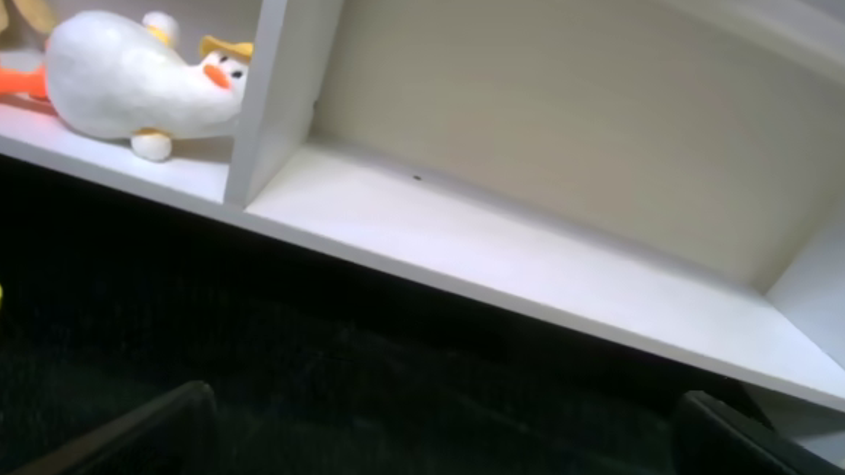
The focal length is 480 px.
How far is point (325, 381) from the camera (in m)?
0.323
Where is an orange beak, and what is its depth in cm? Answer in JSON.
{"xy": [216, 75], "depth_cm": 30.6}
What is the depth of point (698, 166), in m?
0.493
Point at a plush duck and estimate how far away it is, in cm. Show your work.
Pixel: (121, 88)
Opposite edges: (93, 135), (132, 22)
Apparent span = sqrt((132 - 93)**2 + (135 - 22)**2) = 120 px
True span ~ 7.6 cm
Depth = focal length * true span / apparent span = 480 * 7.6 / 120 = 30.4 cm
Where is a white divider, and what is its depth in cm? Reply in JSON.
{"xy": [303, 3], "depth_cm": 28.3}
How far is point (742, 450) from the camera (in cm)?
7.7
